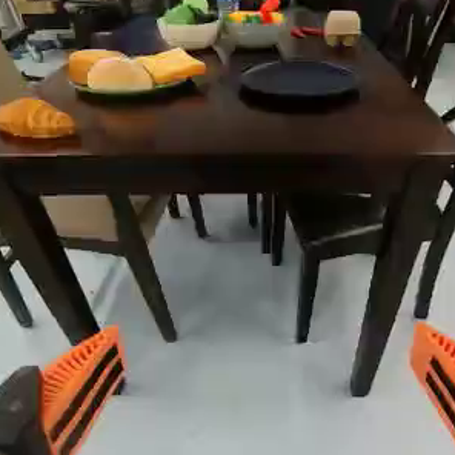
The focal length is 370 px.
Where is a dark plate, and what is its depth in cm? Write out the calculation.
Position in the image: (278, 85)
Edges: (240, 85), (357, 85)
Size in pixels = 357 - 240 = 117 px
Actual size ≈ 23.1 cm
Depth = focal length * actual size / size in pixels = 370 * 23.1 / 117 = 73.1 cm
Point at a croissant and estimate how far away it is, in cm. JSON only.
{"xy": [23, 117], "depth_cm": 55.0}
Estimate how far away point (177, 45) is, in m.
0.968
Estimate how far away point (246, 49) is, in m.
0.996
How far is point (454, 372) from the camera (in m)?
0.142
